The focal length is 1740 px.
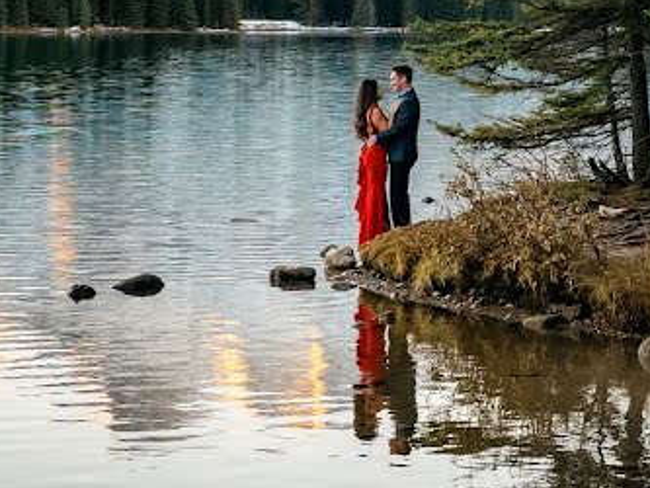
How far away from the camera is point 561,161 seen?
3354 cm

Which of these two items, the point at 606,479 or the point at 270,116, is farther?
the point at 270,116

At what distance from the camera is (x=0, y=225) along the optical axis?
33.3 metres

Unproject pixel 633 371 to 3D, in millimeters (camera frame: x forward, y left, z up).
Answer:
(19211, -3348, -1382)

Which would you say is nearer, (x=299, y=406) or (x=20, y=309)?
(x=299, y=406)

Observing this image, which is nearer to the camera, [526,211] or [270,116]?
[526,211]

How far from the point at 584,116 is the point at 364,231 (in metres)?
6.64

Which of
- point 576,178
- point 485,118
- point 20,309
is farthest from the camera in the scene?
point 485,118

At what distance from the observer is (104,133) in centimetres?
5867

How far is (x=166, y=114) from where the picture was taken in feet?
230

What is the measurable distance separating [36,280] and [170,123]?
3871 centimetres

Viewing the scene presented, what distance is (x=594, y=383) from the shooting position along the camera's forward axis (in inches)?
730

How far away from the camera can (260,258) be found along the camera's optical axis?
29.8 m

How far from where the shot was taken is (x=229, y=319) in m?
23.0

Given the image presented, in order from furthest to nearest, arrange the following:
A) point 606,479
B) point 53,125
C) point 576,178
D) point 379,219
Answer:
point 53,125 > point 576,178 > point 379,219 > point 606,479

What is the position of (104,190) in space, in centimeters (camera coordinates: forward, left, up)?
(4097, 523, 127)

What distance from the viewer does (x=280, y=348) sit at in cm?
2070

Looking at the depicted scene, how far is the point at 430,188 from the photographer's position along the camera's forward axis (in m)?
43.1

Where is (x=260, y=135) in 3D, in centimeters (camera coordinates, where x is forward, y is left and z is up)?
(6035, 224, 377)

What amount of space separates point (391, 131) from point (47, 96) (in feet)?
179

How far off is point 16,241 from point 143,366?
12283 millimetres

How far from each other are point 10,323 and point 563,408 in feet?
26.4

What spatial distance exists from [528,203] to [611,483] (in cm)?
1009
